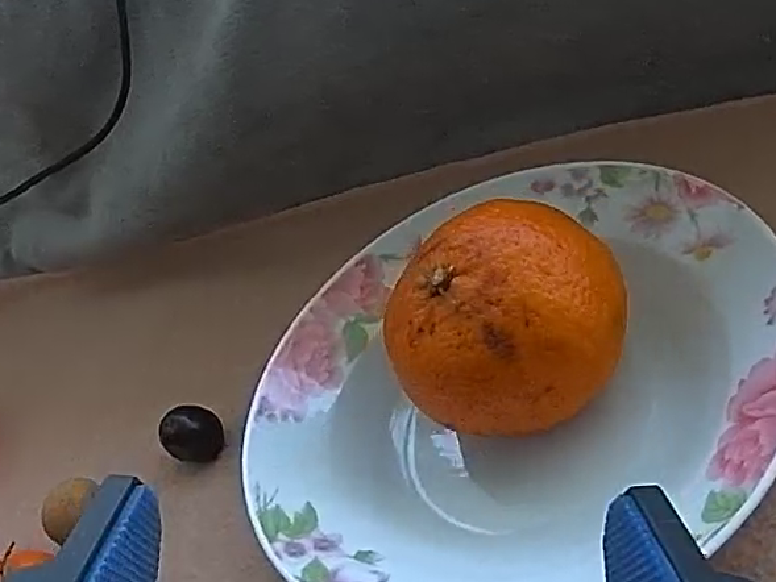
Moving the floral plate located at (410, 527) toward the large orange located at (505, 319): up or down, as seen in the picture?
a) up b) down
a)

For grasp planning: is the width of the large orange located at (505, 319) less than 0.035 m?
a) Yes b) No
b)

